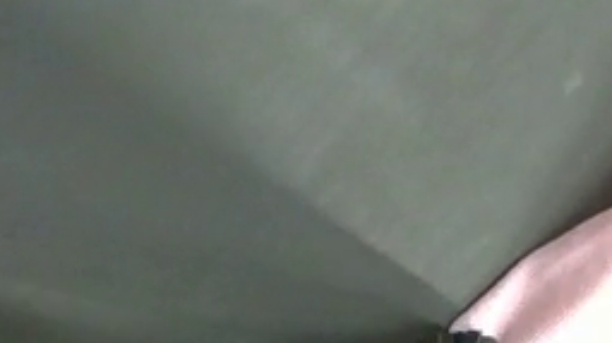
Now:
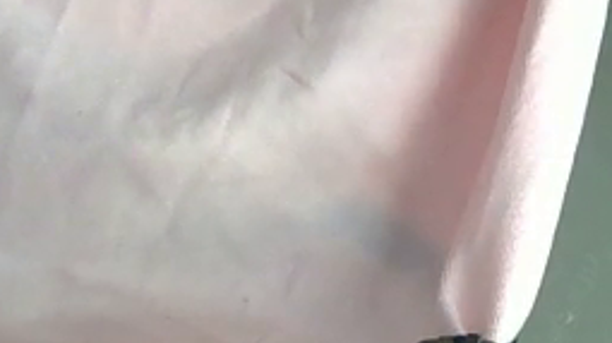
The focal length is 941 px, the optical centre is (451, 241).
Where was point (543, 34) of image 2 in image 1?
out of view
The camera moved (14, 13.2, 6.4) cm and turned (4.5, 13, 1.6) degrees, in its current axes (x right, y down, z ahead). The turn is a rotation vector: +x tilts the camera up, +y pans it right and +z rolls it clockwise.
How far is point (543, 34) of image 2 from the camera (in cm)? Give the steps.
In image 1: out of view, so can't triangulate
Depth ~ 15.8 cm
